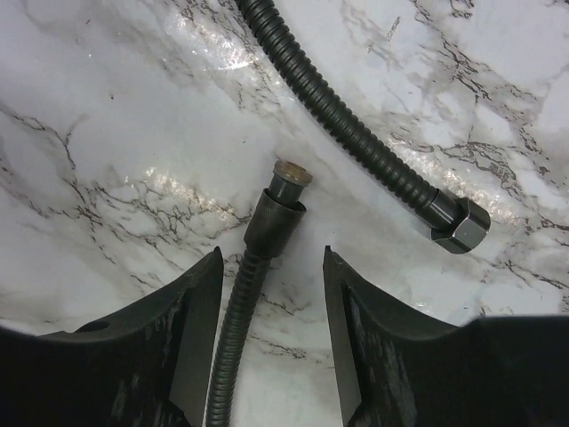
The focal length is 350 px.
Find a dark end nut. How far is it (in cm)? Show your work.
Pixel: (468, 231)
Endpoints: (446, 249), (480, 206)
Size in the image = √((480 - 446)² + (249 - 206)²) = 55 px
Real size ≈ 2.3 cm
Depth = focal length × real size / size in the image = 350 × 2.3 / 55 = 14.6 cm
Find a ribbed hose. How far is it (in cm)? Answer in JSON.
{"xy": [277, 42], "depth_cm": 14.3}
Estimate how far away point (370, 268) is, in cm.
17.6
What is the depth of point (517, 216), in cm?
16.6
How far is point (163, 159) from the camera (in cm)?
16.7
